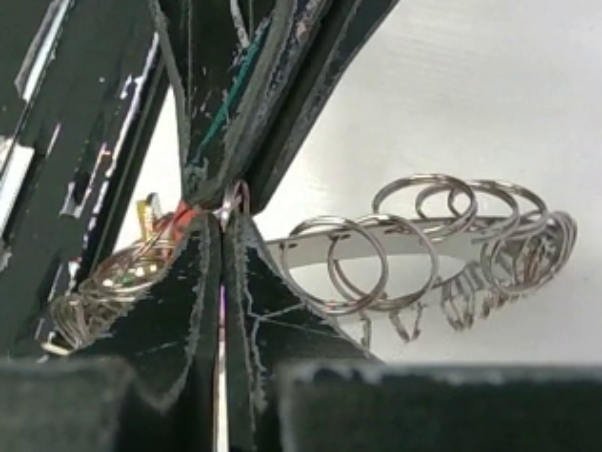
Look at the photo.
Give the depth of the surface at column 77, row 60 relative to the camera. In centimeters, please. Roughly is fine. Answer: 41 centimetres.
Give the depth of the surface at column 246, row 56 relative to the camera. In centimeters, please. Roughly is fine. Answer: 15 centimetres.
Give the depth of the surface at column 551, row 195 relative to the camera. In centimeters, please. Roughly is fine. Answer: 38 centimetres.
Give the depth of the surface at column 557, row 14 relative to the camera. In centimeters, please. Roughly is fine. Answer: 40 centimetres.
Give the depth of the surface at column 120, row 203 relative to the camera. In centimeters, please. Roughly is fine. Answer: 39 centimetres.
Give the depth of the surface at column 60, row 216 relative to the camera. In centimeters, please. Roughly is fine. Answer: 39 centimetres.
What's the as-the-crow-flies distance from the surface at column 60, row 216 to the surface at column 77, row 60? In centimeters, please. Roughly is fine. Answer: 9 centimetres.
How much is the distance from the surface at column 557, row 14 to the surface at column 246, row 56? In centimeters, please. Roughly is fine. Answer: 30 centimetres.
